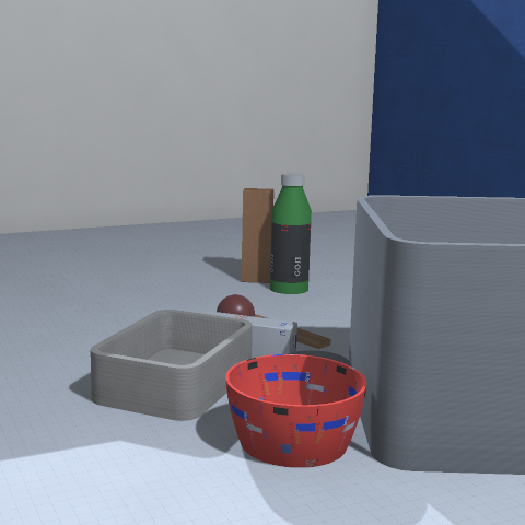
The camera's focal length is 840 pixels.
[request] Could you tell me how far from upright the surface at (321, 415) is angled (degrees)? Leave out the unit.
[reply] 6
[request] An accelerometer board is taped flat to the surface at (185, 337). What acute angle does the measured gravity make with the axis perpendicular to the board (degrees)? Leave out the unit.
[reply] 90
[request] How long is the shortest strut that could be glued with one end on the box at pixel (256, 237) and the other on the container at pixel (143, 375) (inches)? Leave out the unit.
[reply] 11.7
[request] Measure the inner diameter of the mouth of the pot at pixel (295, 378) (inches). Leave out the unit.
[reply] 4.1
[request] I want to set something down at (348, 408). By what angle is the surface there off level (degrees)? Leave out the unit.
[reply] 84
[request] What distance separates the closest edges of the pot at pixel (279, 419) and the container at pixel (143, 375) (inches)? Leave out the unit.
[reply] 1.4
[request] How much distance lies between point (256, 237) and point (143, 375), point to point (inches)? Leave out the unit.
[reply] 17.8
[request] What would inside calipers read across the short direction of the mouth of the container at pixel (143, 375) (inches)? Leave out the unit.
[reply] 3.6
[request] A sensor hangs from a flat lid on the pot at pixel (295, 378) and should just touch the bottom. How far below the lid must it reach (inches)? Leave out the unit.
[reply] 2.0
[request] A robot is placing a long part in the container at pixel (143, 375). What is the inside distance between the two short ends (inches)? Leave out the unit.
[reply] 5.3
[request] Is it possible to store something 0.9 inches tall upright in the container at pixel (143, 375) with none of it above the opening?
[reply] Yes.
